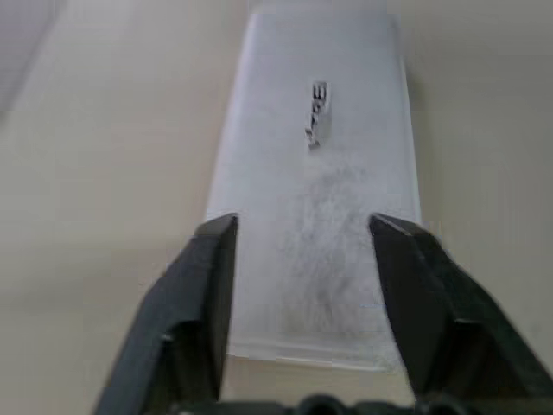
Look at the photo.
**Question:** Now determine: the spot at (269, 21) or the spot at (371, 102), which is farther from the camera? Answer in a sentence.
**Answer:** I'd go with the spot at (269, 21).

